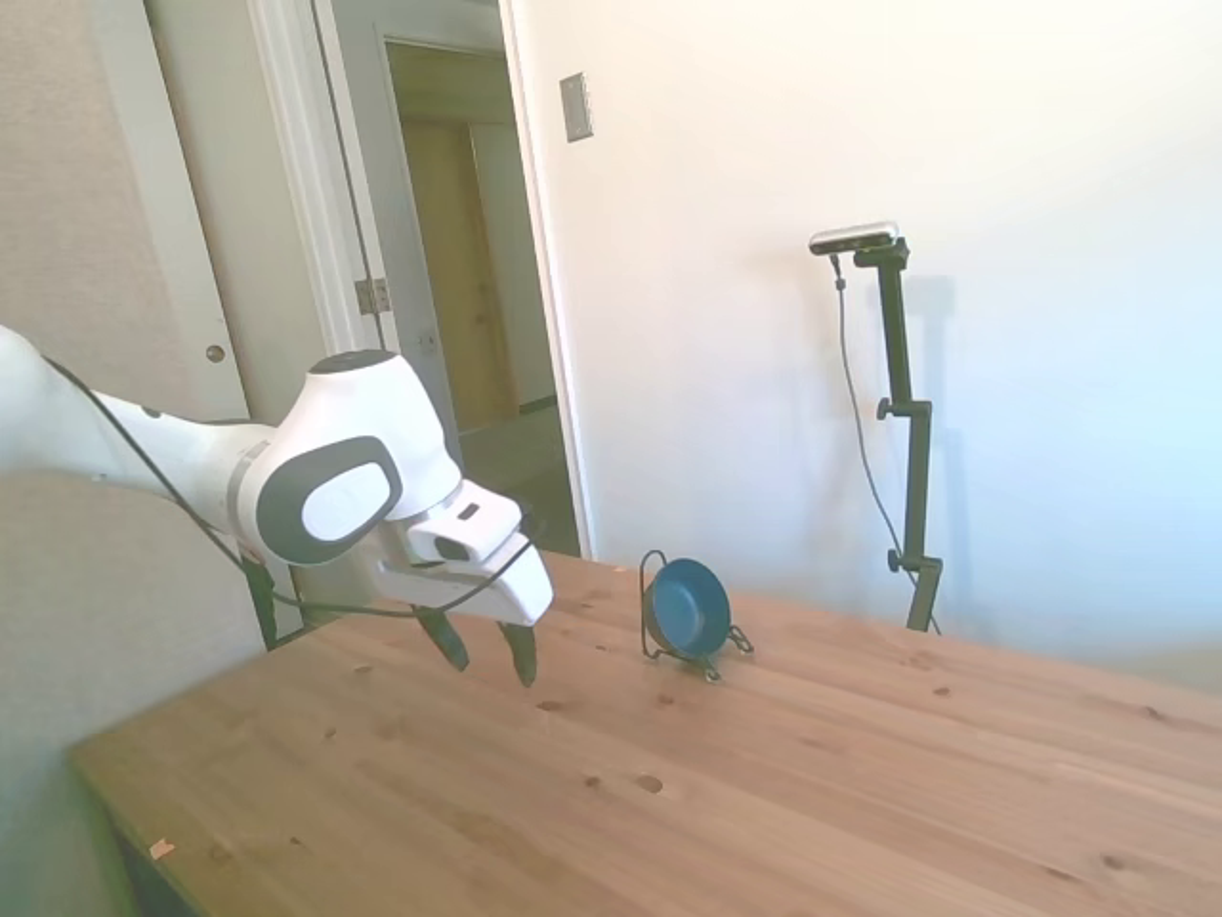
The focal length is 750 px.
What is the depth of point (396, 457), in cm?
59.2
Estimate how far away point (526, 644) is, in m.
0.71
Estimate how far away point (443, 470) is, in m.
0.63
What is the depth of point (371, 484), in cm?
56.1
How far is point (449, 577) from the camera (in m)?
0.67
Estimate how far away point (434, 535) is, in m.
0.62
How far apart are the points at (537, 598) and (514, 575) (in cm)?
3.5
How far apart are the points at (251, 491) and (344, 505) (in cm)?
6.4
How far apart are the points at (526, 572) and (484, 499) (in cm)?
7.3
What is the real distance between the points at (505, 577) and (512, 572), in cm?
0.8
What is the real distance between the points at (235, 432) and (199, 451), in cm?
3.0
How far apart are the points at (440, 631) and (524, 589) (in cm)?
16.0
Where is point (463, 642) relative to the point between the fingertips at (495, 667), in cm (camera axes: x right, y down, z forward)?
-3.6, -2.1, 1.7
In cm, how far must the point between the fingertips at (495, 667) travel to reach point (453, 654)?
4.5
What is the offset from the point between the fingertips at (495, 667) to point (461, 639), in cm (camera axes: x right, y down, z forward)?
-3.7, -2.6, 1.4
